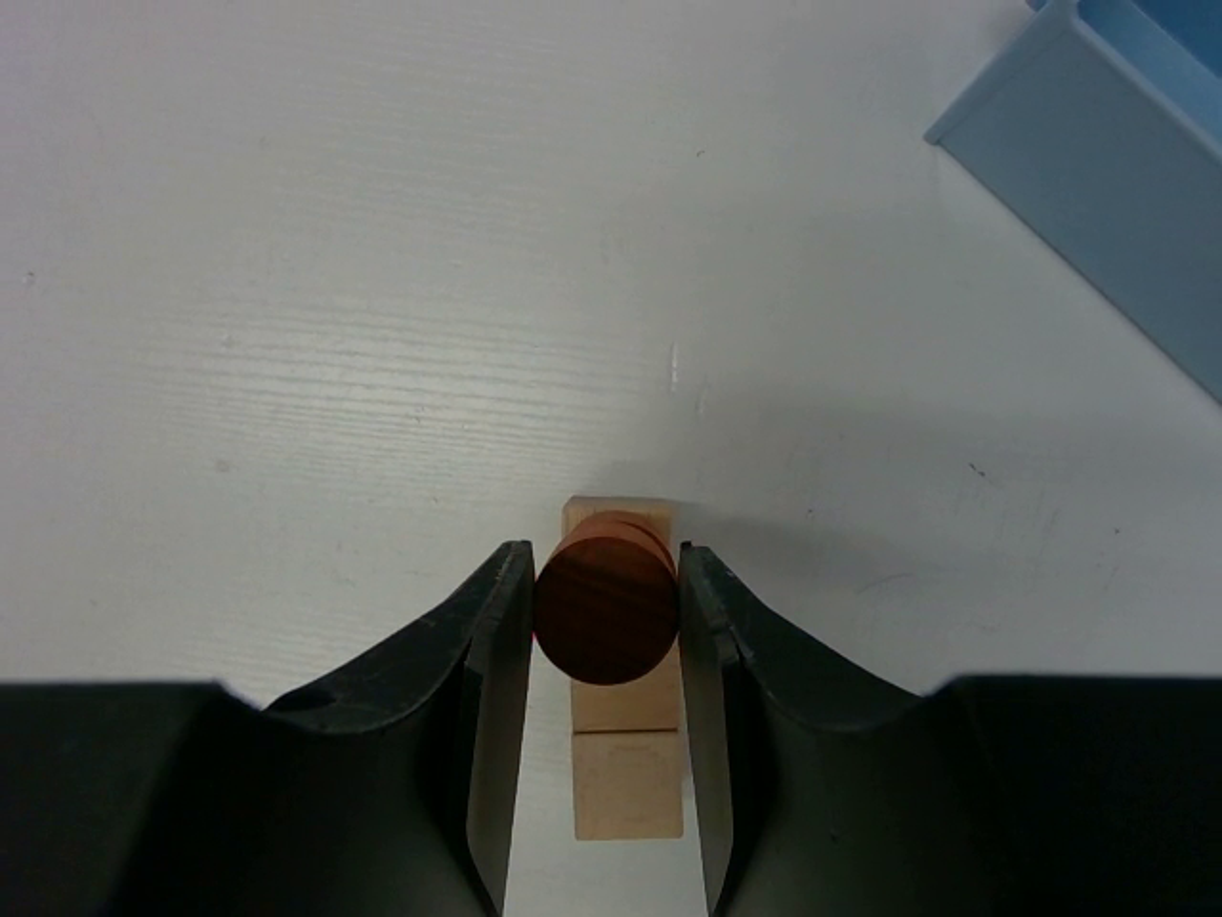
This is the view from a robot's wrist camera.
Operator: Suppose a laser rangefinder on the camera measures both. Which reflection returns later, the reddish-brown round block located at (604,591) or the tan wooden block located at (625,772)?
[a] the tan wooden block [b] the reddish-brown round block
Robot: a
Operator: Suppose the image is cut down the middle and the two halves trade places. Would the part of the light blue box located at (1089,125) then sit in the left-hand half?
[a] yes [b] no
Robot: a
